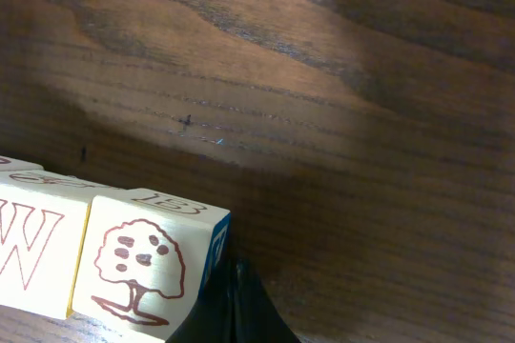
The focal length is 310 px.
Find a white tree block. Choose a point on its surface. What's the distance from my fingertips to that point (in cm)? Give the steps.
Where the fingertips would meet: at (225, 283), depth ≈ 9.5 cm
White tree block: at (154, 247), depth ≈ 7.1 cm
Ahead = object depth - fingertip depth = 7.1 - 9.5 = -2.4 cm
Right of the fingertips ≈ -1.6 cm
Down from the fingertips ≈ -1.7 cm
Distance = sqrt(ahead^2 + right^2 + down^2) = sqrt((-2.4)^2 + (-1.6)^2 + (-1.7)^2) = 3.3 cm
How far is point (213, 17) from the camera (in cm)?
9.9
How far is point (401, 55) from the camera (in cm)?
9.0
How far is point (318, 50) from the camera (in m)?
0.09
